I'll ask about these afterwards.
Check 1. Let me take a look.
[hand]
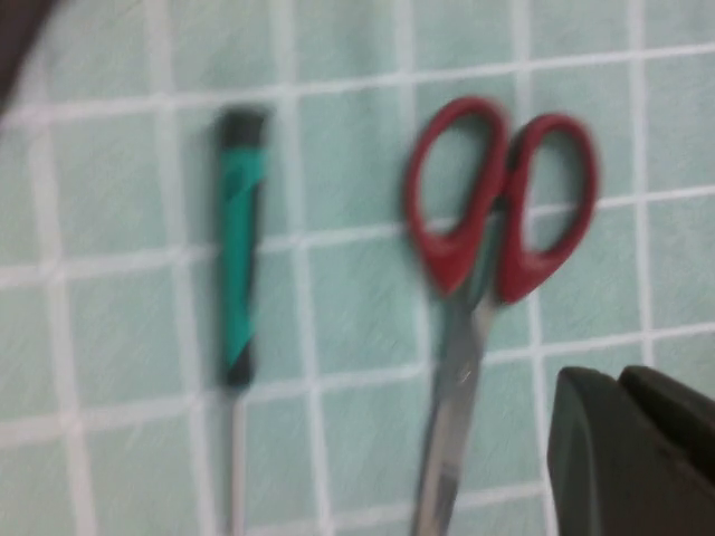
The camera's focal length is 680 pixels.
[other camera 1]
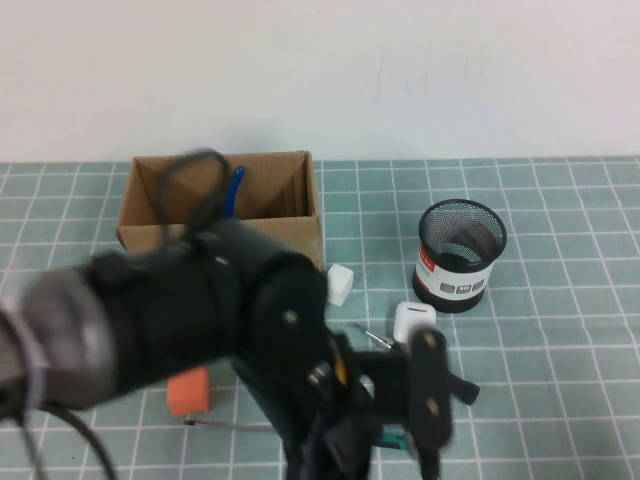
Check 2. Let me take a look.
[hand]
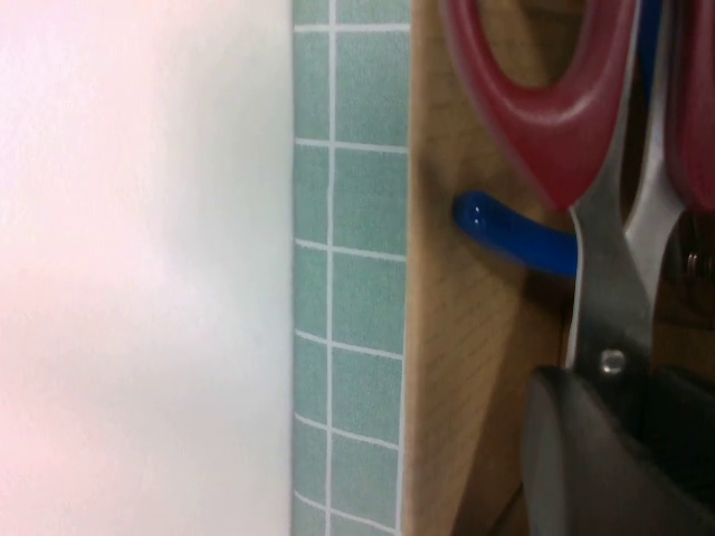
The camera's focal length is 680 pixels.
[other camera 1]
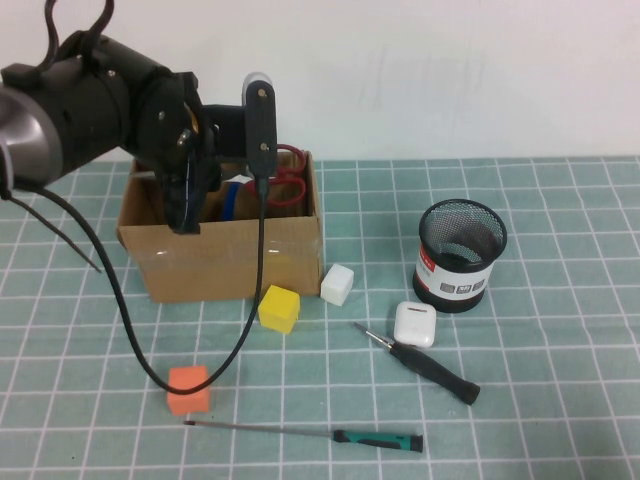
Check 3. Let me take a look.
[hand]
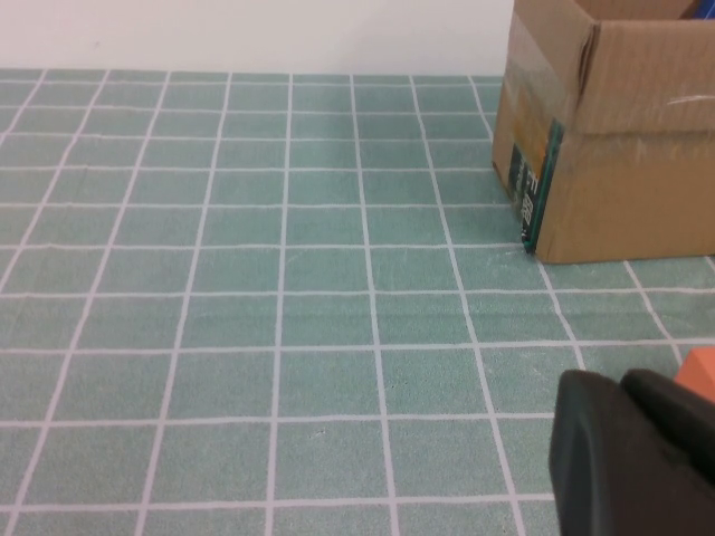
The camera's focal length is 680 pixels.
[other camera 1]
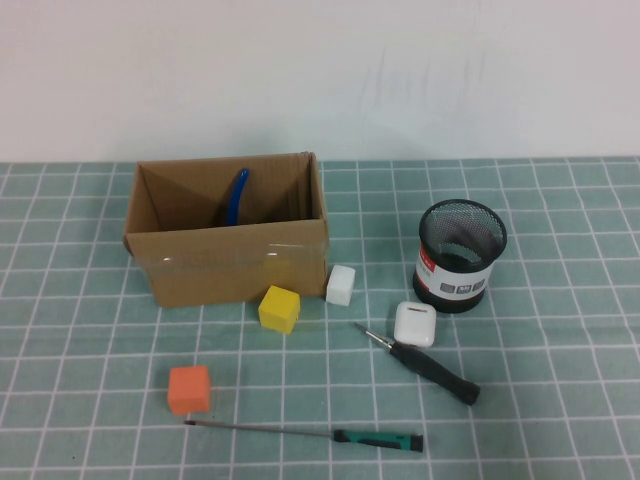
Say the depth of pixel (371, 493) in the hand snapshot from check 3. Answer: ~27.3 cm
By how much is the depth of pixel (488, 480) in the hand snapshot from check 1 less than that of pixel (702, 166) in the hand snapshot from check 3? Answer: 9.1 cm
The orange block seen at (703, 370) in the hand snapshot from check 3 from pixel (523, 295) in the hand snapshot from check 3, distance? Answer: ~10.8 cm
